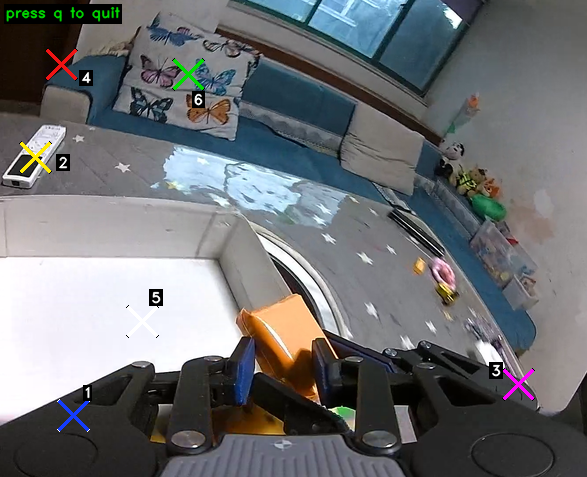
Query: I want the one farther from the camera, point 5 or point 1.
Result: point 5
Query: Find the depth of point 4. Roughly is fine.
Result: approximately 137 cm
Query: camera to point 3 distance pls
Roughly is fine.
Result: approximately 15 cm
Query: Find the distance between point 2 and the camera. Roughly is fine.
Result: approximately 33 cm
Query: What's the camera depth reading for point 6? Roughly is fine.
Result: approximately 136 cm
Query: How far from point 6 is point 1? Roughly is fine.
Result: approximately 160 cm
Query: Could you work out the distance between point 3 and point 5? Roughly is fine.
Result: approximately 29 cm
